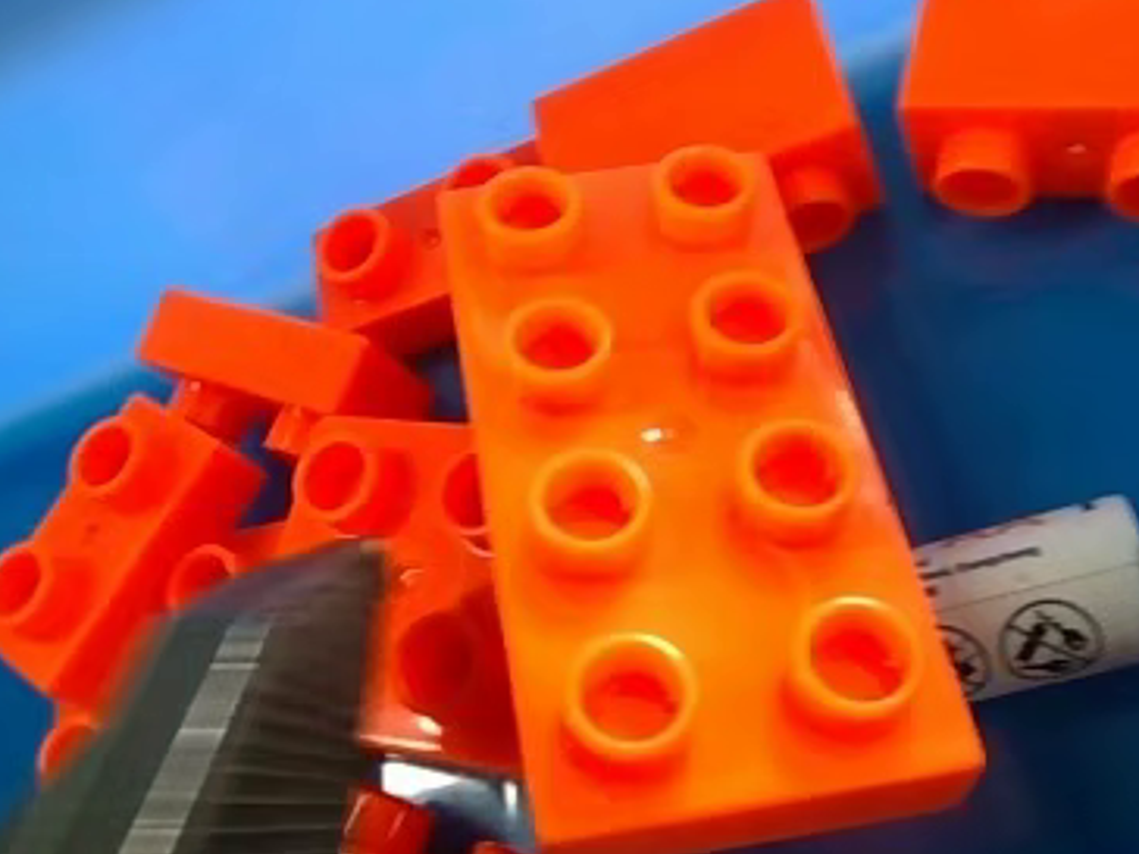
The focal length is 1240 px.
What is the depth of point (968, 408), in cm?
11.6
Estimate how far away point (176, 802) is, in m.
0.065
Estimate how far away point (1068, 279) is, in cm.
11.7
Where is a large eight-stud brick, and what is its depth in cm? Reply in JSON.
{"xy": [689, 508], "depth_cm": 9.0}
